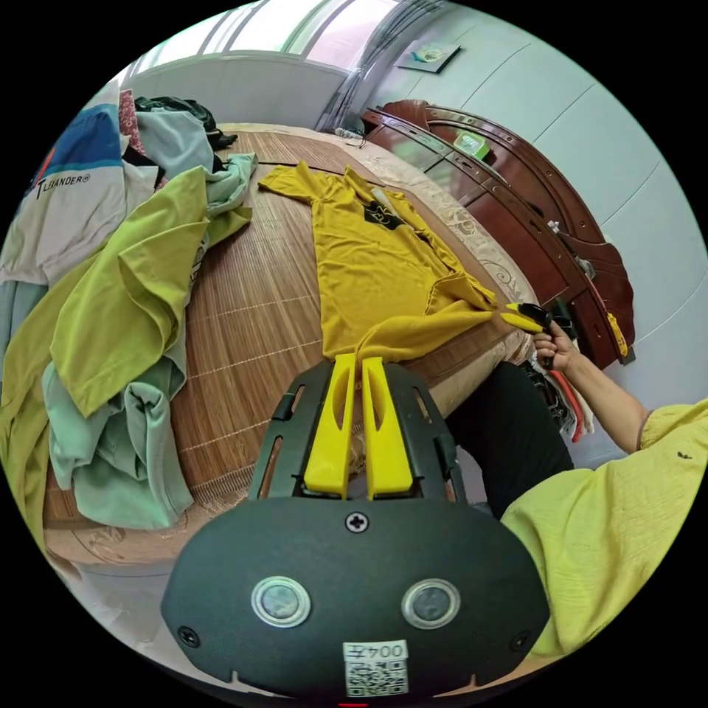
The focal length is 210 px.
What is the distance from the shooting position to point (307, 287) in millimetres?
372

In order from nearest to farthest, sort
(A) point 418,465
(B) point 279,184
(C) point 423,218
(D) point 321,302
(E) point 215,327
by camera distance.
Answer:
(A) point 418,465 → (E) point 215,327 → (D) point 321,302 → (B) point 279,184 → (C) point 423,218

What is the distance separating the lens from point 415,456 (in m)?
0.07

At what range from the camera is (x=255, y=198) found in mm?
437

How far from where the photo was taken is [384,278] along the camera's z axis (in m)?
0.47

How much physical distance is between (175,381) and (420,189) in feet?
5.08

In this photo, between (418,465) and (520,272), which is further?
(520,272)

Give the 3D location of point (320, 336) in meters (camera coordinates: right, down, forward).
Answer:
(-0.064, -0.040, 0.337)

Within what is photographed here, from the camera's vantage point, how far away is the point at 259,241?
377 mm

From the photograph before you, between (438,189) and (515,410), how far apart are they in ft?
4.56

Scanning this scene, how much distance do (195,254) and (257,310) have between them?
137 mm

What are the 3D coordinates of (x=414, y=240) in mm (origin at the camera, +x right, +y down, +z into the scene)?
(185, -407, 619)

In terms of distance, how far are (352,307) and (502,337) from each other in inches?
22.81

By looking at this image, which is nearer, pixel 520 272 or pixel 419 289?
pixel 419 289

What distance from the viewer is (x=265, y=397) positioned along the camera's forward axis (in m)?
0.26

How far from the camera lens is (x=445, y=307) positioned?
1.629 ft

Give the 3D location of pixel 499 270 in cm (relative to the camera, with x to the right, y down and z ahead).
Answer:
(73.8, -47.6, 88.4)

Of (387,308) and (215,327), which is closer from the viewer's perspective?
(215,327)

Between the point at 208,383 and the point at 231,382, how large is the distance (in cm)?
3.3

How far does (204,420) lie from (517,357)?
1104 mm

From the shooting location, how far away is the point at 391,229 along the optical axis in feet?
2.01

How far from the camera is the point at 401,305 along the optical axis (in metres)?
0.45

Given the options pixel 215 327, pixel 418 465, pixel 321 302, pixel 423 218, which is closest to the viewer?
pixel 418 465
